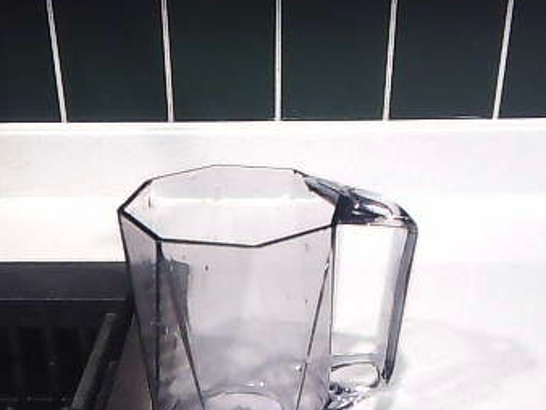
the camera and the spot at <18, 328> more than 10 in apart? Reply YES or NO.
YES
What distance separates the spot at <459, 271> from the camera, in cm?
44.0 cm
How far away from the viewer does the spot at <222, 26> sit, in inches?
19.9 in
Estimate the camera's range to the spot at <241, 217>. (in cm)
27.0 cm
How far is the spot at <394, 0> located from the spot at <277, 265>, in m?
0.319 m
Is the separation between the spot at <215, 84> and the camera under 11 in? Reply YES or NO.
NO
